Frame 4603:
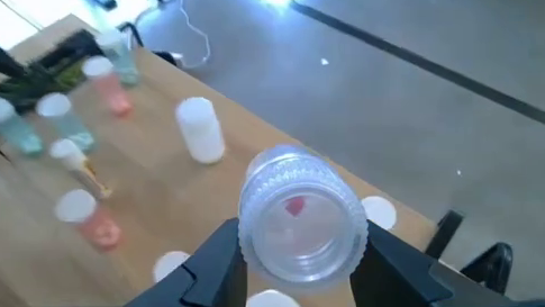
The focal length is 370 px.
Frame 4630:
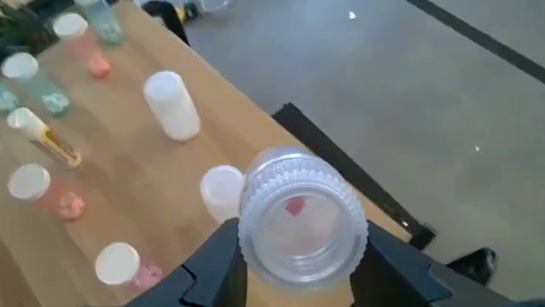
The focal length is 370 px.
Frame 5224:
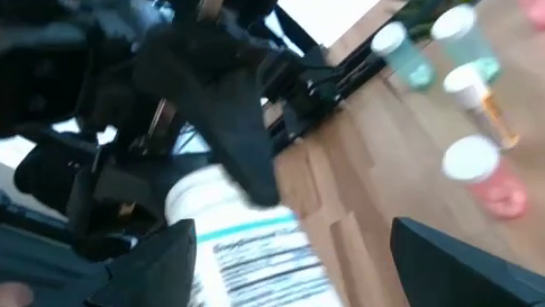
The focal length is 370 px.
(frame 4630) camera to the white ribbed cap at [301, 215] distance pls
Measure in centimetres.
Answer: 9 centimetres
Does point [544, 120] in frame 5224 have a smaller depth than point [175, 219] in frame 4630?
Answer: Yes
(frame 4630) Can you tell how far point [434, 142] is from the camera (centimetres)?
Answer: 142 centimetres
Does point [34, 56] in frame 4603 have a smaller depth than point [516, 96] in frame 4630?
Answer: Yes
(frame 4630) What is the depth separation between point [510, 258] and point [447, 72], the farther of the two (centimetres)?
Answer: 35 centimetres
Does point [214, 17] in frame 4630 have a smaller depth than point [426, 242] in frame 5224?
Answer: No
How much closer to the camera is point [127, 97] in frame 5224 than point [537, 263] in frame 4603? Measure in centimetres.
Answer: 107 centimetres
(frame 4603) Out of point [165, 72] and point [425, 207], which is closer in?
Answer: Point [165, 72]
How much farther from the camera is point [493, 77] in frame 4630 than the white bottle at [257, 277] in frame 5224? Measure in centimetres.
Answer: 143 centimetres
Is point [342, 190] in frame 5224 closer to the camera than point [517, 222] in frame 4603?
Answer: Yes
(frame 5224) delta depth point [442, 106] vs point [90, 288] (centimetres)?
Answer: 24 centimetres
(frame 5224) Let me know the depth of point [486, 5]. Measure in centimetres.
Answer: 33 centimetres
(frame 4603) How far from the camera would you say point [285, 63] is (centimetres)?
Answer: 185 centimetres
